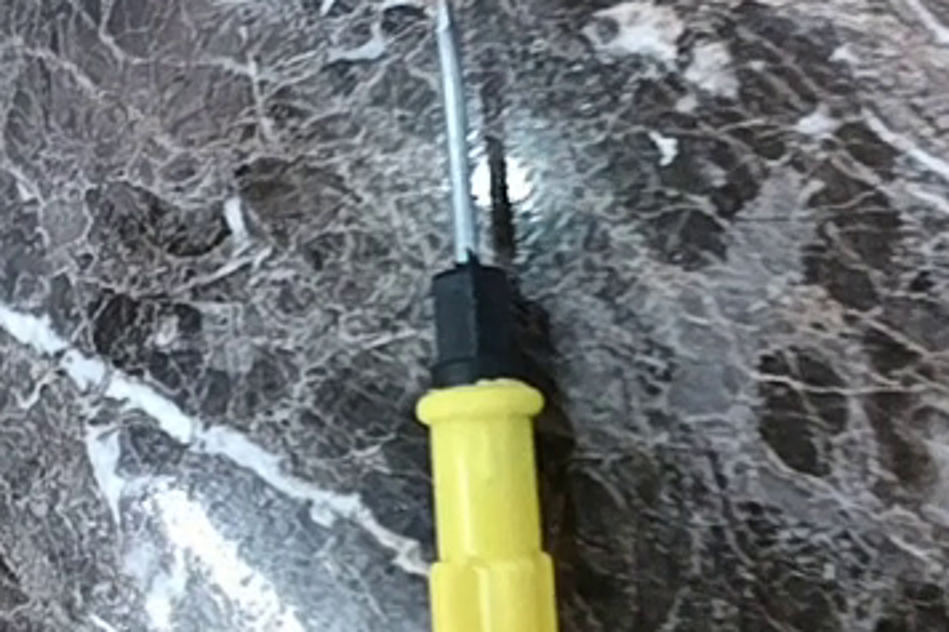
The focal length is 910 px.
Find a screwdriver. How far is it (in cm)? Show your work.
Location: (494, 585)
Endpoints: (433, 456), (534, 449)
Size in pixels = sqrt((534 - 433)**2 + (456 - 449)**2) = 101 px
Actual size ~ 1.5 cm
Distance = focal length * actual size / size in pixels = 910 * 1.5 / 101 = 13.5 cm
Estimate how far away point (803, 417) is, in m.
0.13
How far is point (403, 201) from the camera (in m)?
0.16
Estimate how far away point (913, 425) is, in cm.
12.9
